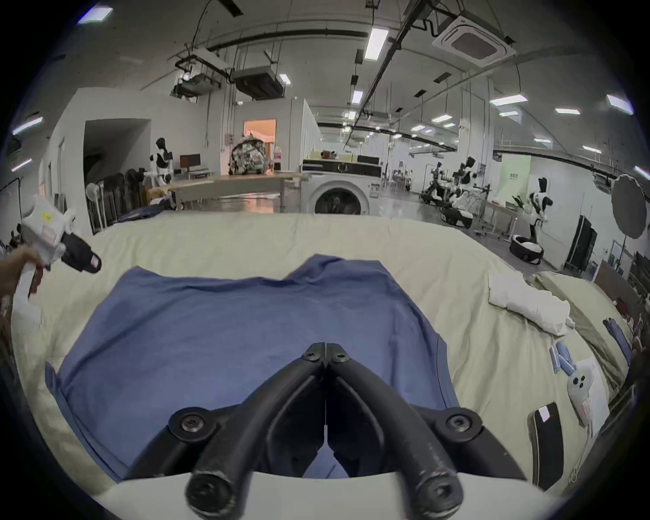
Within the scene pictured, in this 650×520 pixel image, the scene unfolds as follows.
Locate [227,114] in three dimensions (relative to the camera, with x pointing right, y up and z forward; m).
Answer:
(-3.091, 4.612, 4.466)

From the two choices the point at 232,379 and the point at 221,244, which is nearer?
the point at 232,379

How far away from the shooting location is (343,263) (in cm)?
40.9

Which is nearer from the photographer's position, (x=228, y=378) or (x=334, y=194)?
(x=228, y=378)

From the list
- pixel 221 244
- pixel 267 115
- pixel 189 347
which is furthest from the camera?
pixel 267 115

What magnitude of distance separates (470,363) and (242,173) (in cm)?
140.5

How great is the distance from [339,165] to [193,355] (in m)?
1.35

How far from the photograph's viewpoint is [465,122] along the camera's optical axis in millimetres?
4107

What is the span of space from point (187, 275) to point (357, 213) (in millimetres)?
1277

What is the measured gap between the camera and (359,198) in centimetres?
137.0

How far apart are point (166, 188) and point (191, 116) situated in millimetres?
5804

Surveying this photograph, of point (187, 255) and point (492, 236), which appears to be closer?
point (187, 255)

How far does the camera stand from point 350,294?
35.6 centimetres

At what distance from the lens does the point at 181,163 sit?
375.3 centimetres

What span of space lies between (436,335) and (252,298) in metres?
0.33

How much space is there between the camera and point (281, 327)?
0.29 m

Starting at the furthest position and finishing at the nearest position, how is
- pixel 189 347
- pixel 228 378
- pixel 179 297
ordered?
pixel 179 297
pixel 189 347
pixel 228 378

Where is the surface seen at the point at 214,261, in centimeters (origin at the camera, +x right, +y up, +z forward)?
(-28.1, -0.5, 43.7)

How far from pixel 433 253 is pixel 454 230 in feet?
1.59

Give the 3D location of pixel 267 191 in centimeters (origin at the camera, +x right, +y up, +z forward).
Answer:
(-39.2, 47.2, 122.9)

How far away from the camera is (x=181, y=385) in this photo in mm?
169

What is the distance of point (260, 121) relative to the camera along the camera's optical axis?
16.832 ft

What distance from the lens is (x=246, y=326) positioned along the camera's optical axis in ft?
0.92
